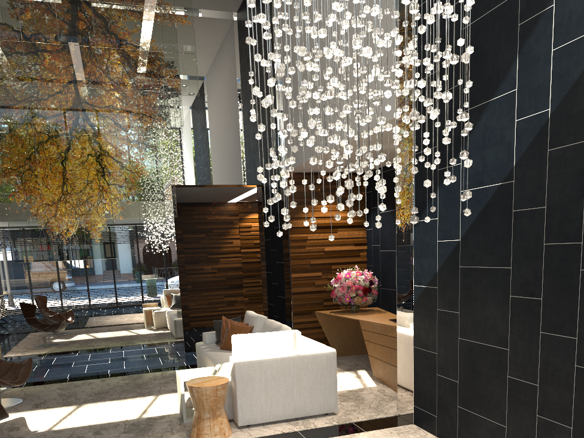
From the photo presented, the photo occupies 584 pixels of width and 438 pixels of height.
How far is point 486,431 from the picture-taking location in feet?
11.8

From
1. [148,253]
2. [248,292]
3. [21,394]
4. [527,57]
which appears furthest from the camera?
[248,292]

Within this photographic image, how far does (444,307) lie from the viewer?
4168mm

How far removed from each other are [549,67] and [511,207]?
0.81 m

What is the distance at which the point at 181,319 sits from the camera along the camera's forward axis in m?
8.68

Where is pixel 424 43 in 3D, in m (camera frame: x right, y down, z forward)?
(1.06, -1.35, 4.57)

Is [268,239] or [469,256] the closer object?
[469,256]

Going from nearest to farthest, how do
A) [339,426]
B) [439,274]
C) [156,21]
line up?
[439,274] < [339,426] < [156,21]

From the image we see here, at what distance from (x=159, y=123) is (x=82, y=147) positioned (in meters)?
1.12

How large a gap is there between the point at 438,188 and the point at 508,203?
820 millimetres

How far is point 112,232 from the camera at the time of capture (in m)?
7.59

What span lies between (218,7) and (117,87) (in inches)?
97.5

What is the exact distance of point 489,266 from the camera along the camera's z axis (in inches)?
145

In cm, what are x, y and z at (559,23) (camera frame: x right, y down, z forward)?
(151, -107, 326)

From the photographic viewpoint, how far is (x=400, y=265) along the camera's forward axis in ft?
15.9

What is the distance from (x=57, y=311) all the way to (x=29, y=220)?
1.64 metres

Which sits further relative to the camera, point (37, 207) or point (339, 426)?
point (37, 207)

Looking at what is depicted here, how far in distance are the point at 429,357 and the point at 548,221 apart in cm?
165

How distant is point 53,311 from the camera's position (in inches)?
318

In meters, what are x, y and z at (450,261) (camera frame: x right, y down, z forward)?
(1.25, 0.33, 4.11)

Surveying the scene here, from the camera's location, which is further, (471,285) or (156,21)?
(156,21)

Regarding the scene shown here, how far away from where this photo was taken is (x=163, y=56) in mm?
8026

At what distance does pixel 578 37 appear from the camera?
312cm
